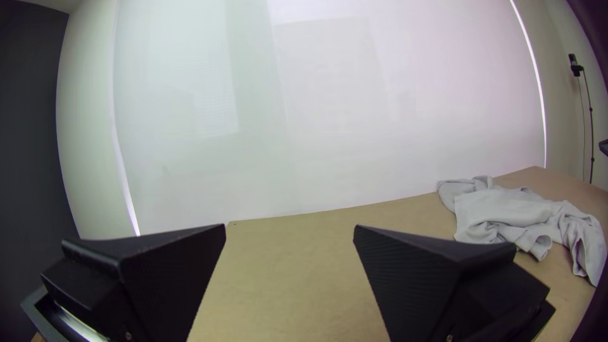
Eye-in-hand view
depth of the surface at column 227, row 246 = 44.5 cm
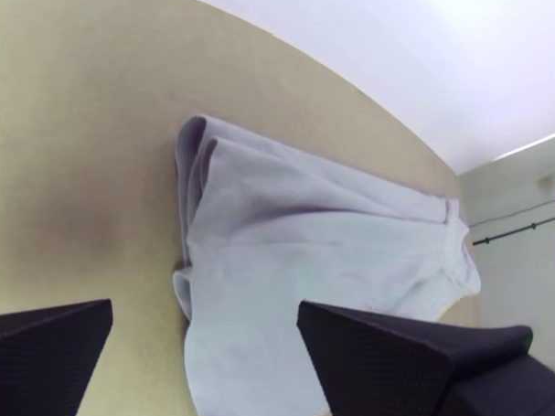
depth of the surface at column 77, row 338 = 6.7 cm
